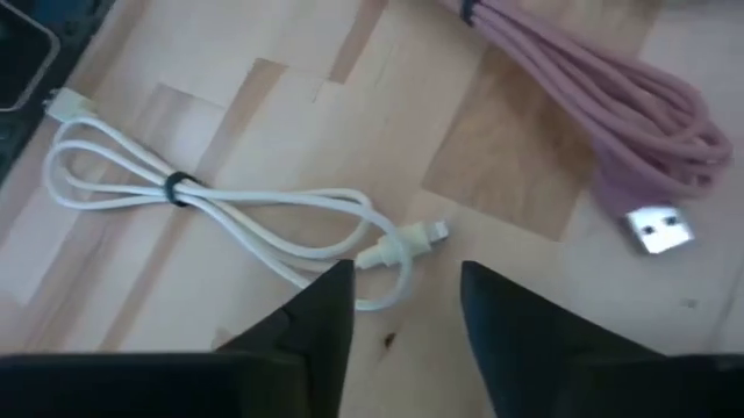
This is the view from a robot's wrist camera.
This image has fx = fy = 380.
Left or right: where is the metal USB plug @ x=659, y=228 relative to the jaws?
Pretty sure it's right.

